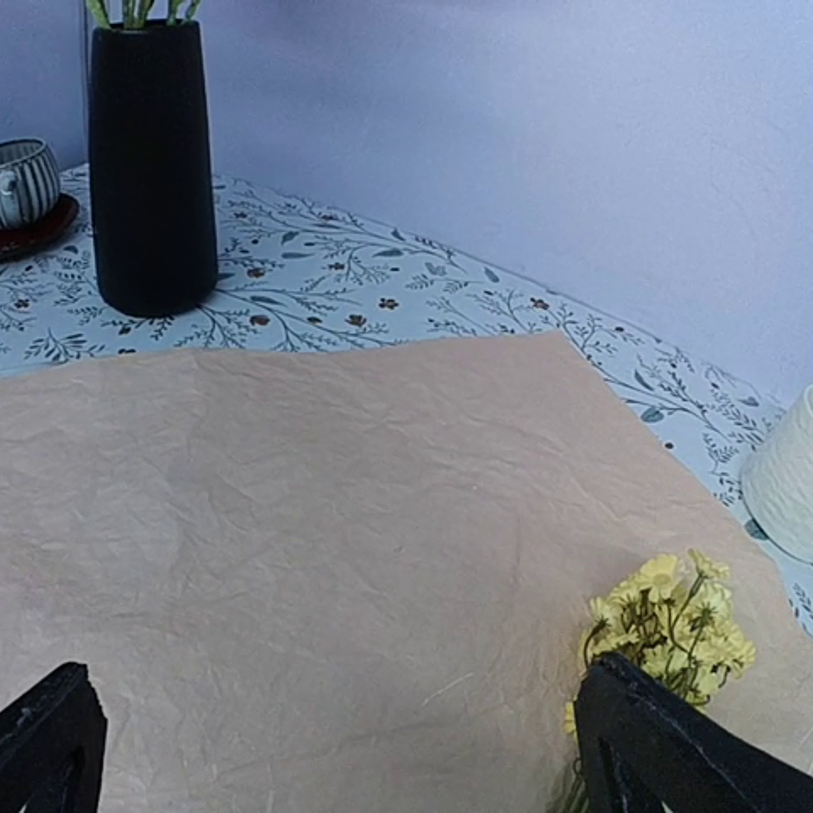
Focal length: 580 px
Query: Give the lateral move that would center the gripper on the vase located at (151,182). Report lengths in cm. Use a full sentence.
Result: Lining my fingers up with the vase located at (151,182) takes a sideways move of 12.1 cm to the left.
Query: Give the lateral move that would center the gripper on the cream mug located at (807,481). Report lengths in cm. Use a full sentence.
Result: Lining my fingers up with the cream mug located at (807,481) takes a sideways move of 29.6 cm to the right.
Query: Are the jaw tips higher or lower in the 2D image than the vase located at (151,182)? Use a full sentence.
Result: In the 2D image, the jaw tips appear lower than the vase located at (151,182).
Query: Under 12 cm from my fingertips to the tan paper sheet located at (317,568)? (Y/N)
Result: N
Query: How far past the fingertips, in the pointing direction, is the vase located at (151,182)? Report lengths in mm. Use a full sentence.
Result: The remaining forward travel before the fingers are even with the vase located at (151,182) is 321 mm.
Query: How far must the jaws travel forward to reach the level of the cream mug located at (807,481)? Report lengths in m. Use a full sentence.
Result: Depth-wise, along the approach, the cream mug located at (807,481) lies in front of the fingers by 0.163 m.
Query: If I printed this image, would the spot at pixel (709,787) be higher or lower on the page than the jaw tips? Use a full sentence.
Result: In the image, the spot at pixel (709,787) appears lower than the jaw tips.
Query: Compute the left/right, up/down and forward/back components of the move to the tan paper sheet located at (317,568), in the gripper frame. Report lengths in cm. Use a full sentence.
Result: Move 0.8 cm to the left, 10.0 cm down and 14.9 cm forward.
